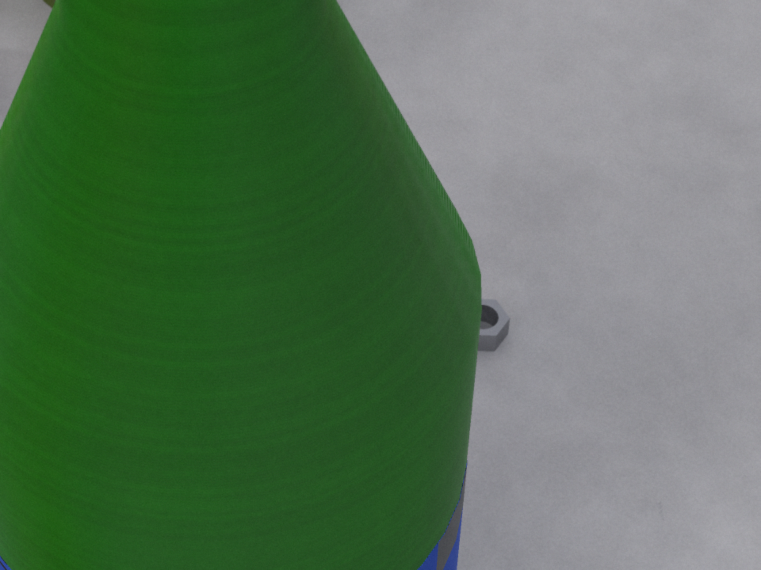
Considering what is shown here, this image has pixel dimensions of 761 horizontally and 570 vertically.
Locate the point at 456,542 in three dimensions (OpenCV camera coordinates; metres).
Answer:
(0.012, 0.041, 0.295)

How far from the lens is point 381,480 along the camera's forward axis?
248 mm

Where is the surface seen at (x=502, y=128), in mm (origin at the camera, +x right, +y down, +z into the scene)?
(36, -47, 558)

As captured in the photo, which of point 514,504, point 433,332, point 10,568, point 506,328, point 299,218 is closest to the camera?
point 299,218

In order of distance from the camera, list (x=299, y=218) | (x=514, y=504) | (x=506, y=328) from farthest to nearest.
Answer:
(x=506, y=328) → (x=514, y=504) → (x=299, y=218)

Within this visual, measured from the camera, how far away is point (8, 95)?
0.562 meters

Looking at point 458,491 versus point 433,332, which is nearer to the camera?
point 433,332

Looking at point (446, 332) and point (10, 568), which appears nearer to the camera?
point (446, 332)

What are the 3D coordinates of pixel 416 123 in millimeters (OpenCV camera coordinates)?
(11, -48, 559)

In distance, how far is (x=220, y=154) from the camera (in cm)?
21.8

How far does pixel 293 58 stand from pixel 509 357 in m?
0.287

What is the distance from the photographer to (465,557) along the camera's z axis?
455mm

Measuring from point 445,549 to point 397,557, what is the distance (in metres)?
0.020

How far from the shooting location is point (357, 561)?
258mm

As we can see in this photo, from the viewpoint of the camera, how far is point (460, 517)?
0.965ft

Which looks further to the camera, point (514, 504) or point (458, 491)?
point (514, 504)

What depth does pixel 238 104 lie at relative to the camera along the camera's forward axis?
21.6 cm

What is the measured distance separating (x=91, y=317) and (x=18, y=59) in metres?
0.360

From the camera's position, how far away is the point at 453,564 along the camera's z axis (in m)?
0.296

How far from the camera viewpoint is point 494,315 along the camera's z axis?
0.502 meters

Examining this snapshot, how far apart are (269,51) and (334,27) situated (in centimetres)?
1.4

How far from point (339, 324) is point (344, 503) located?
2.7cm

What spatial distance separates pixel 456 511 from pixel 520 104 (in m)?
0.298
